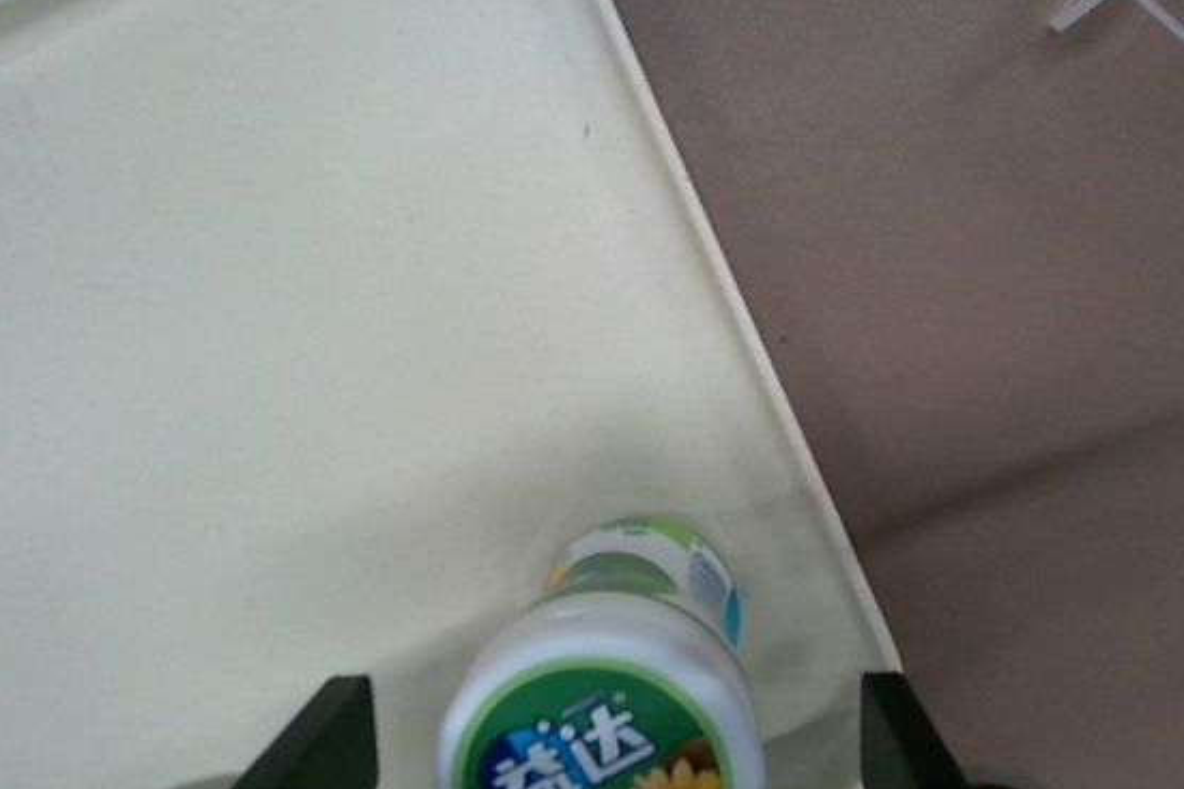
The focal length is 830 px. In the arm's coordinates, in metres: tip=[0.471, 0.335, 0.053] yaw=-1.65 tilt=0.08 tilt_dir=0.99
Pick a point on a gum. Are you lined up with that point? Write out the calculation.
Gum: pixel (600, 766)
Where the gripper would land: (625, 681)
Error right in the picture ≈ -0.002 m
Error up in the picture ≈ -0.006 m
Picture right, in the arm's axes = (cos(yaw), sin(yaw)) = (cos(-1.65), sin(-1.65)) = (-0.079, -0.997)
Picture up, in the arm's axes = (-sin(yaw), cos(yaw)) = (0.997, -0.079)
Move = error right × picture right + error up × picture up = -0.002 × (-0.079, -0.997) + (-0.006) × (0.997, -0.079) = (-0.006, 0.002) m
Goal = tip + move = (0.471, 0.335) + (-0.006, 0.002) = (0.465, 0.337) m
Distance to move = √((-0.006)² + 0.002²) = 0.006 m
Lined up (within 0.02 m)? 0.006 < 0.02, so yes
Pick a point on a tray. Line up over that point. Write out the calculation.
Tray: pixel (304, 310)
Where the gripper would land: (625, 681)
Error right in the picture ≈ -0.090 m
Error up in the picture ≈ 0.072 m
Picture right, in the arm's axes = (cos(yaw), sin(yaw)) = (cos(-1.65), sin(-1.65)) = (-0.079, -0.997)
Picture up, in the arm's axes = (-sin(yaw), cos(yaw)) = (0.997, -0.079)
Move = error right × picture right + error up × picture up = -0.090 × (-0.079, -0.997) + 0.072 × (0.997, -0.079) = (0.079, 0.084) m
Goal = tip + move = (0.471, 0.335) + (0.079, 0.084) = (0.550, 0.419) m
Distance to move = √(0.079² + 0.084²) = 0.115 m
Lined up already (within 0.02 m)? 0.115 ≥ 0.02, so no
